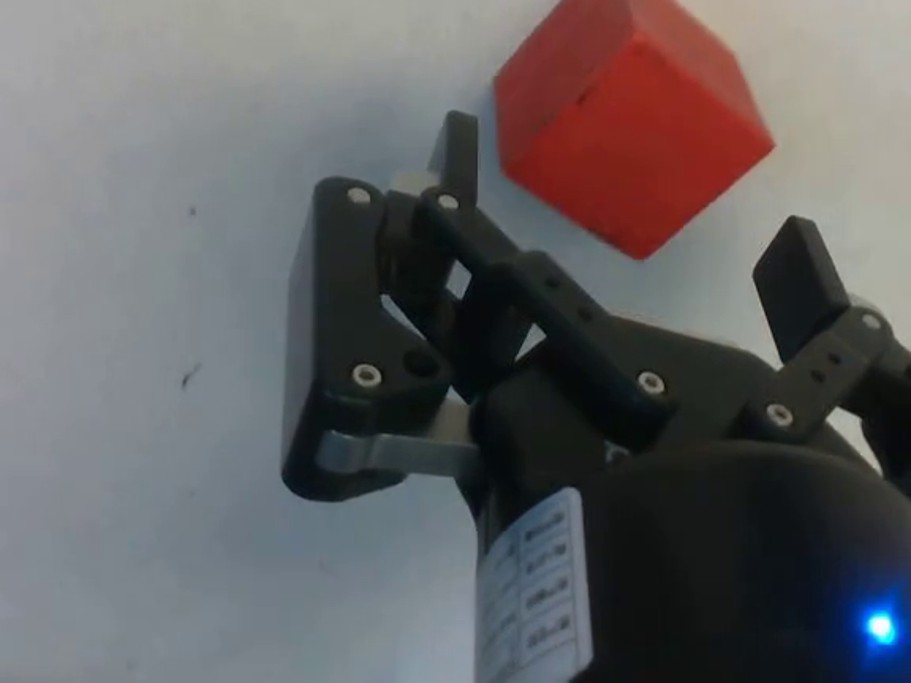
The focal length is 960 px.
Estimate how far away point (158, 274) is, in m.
0.318
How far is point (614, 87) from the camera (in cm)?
22.0
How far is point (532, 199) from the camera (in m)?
0.305
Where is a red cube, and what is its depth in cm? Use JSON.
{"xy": [630, 122], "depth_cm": 22.7}
